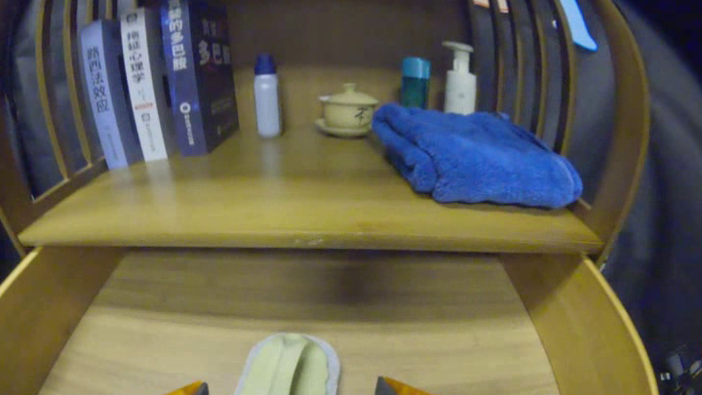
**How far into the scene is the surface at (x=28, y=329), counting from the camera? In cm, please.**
15.0 centimetres

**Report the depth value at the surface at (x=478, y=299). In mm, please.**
320 millimetres

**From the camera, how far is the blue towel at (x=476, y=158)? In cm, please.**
24.2 centimetres

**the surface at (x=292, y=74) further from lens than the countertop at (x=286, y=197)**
Yep

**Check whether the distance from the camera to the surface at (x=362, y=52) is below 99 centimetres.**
Yep

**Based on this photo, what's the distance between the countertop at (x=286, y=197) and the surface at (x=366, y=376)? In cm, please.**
18.0 centimetres

